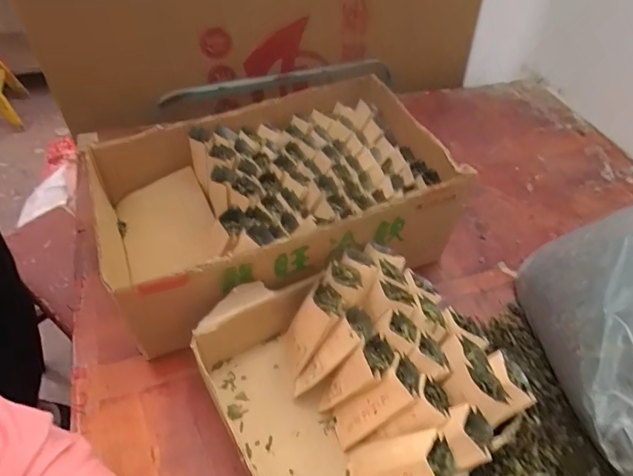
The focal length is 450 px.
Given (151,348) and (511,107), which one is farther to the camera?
(511,107)

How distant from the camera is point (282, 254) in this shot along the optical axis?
438 millimetres

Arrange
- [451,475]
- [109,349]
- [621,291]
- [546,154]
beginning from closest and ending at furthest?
1. [451,475]
2. [621,291]
3. [109,349]
4. [546,154]

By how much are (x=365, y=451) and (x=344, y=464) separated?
0.093 ft

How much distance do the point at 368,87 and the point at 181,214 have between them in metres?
0.306

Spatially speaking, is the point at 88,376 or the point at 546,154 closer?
the point at 88,376

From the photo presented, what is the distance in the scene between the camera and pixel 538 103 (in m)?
0.837

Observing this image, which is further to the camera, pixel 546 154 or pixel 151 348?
pixel 546 154

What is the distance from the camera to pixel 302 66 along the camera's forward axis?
80.0 centimetres

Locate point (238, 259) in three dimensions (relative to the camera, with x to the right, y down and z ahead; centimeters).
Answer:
(-7.3, 2.0, 41.6)

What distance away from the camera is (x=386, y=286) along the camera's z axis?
432 millimetres

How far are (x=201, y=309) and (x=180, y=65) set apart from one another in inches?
30.95

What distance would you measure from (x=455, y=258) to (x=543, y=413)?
217 millimetres

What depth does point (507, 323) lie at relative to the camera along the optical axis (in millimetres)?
519

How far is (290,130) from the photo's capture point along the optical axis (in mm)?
589

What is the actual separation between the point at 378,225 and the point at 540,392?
0.228 metres

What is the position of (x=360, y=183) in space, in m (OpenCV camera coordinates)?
(0.054, -0.067, 0.548)

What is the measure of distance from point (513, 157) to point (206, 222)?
0.504 meters

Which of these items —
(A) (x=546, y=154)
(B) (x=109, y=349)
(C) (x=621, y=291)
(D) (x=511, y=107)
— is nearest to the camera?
(C) (x=621, y=291)

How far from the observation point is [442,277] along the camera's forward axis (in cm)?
57.9

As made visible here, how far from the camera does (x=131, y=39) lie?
0.872 metres

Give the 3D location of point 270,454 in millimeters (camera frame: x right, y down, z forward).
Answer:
(-43, 203, 418)

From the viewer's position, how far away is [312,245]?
445mm
